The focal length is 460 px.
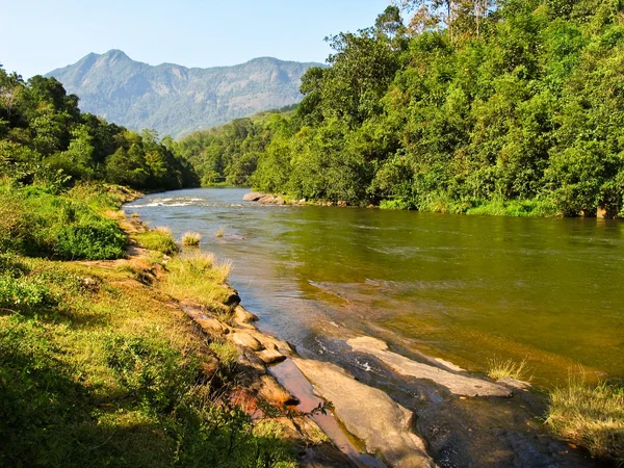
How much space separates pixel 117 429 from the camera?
484cm

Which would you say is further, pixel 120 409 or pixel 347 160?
pixel 347 160

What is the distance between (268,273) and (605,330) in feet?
38.7

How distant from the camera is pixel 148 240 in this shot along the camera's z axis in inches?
795

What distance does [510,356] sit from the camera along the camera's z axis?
10.3 meters

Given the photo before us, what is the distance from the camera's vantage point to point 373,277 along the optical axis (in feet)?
59.4

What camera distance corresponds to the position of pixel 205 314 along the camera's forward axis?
10820 millimetres

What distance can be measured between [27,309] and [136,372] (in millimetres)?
2823

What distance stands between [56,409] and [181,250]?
1792cm

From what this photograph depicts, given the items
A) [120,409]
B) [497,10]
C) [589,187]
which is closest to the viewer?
[120,409]

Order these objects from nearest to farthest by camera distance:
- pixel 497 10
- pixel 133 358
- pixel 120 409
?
1. pixel 120 409
2. pixel 133 358
3. pixel 497 10

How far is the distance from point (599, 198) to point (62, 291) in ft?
128

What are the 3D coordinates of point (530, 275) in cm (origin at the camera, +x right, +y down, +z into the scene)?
(858, 161, 1795)

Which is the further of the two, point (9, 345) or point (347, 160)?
point (347, 160)

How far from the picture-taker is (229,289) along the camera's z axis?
1375 cm

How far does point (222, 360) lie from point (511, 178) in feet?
135

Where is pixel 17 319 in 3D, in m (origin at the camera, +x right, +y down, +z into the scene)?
(-4.46, 1.30, 6.93)

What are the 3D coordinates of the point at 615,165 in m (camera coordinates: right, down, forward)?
(23.77, -5.34, 35.91)

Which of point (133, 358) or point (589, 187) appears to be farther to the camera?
point (589, 187)

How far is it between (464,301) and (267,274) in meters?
7.86

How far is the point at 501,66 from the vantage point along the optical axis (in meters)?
50.8

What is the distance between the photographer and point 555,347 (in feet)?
35.1

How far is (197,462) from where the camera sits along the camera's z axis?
174 inches
